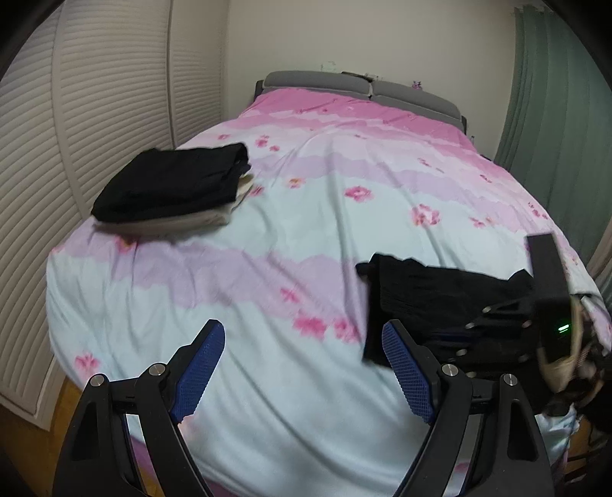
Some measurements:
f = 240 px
Check: the bedspread @ (x=267, y=248) nearer than 540 mm to camera?
Answer:
yes
How far off is the surface at (x=134, y=116) from the bedspread @ (x=267, y=248)? Tell me briefly.
Answer:
The bedspread @ (x=267, y=248) and the surface at (x=134, y=116) are 1287 mm apart.
What distance separates the surface at (x=429, y=136) from the camera? Use a full sentence.
Answer:
As far as I can tell, the surface at (x=429, y=136) is 1145 mm from the camera.
Estimate how far from the lens the surface at (x=167, y=382) is. Use a full sentence.
Answer:
The range from the camera to the surface at (x=167, y=382) is 69 mm.
How far does the grey headboard @ (x=363, y=88) sit from the surface at (x=376, y=271)? Use a full sentence.
Answer:
Measured point to point, the surface at (x=376, y=271) and the grey headboard @ (x=363, y=88) are 1920 mm apart.
